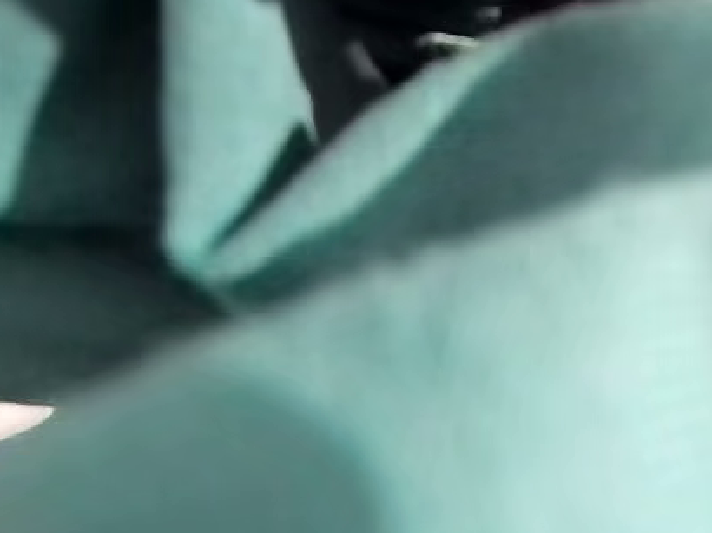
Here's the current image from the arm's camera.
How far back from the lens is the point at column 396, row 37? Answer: About 0.093 meters
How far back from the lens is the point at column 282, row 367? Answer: About 0.051 meters
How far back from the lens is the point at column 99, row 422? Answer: About 0.051 meters
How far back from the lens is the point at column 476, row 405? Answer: About 0.044 meters
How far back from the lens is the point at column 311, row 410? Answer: About 0.048 meters
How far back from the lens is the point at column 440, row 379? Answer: About 0.046 meters
